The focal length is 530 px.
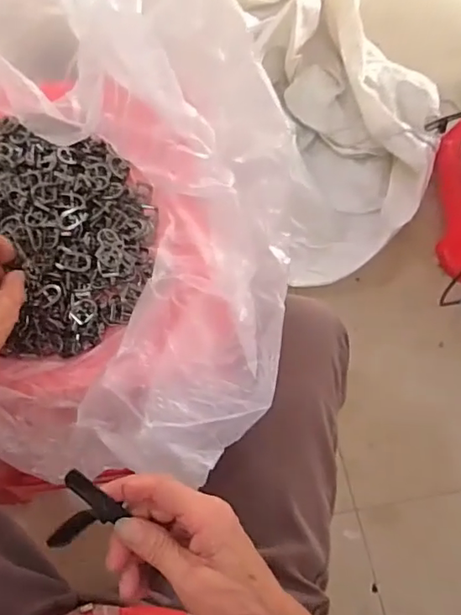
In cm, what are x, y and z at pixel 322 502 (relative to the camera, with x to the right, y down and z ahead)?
(7.5, 17.3, 48.0)

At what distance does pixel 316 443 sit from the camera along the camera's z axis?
19.23 inches

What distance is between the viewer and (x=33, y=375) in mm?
383

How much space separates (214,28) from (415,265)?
756 mm

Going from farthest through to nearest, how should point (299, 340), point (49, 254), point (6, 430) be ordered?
1. point (299, 340)
2. point (49, 254)
3. point (6, 430)

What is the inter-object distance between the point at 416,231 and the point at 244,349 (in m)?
0.747

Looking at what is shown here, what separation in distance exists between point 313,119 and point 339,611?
2.814ft

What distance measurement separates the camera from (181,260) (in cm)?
41.9

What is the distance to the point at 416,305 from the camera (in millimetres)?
1014

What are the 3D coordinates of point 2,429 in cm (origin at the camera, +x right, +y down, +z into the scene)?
(-17.1, 9.1, 36.8)

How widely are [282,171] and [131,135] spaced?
0.111m

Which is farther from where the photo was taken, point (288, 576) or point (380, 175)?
point (380, 175)

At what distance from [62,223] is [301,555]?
0.341 meters

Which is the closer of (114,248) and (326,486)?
(114,248)

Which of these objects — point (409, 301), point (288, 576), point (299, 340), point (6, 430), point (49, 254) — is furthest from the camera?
point (409, 301)

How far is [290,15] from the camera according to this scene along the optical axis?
1025mm

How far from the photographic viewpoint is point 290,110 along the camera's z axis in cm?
110.3

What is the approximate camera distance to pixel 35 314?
15.84 inches

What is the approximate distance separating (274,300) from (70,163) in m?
0.208

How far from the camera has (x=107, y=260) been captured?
0.416m

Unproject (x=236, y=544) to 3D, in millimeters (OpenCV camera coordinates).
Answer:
(1, 136, 302)

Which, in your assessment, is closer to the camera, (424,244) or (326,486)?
(326,486)

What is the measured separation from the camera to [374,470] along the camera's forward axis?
2.946 ft
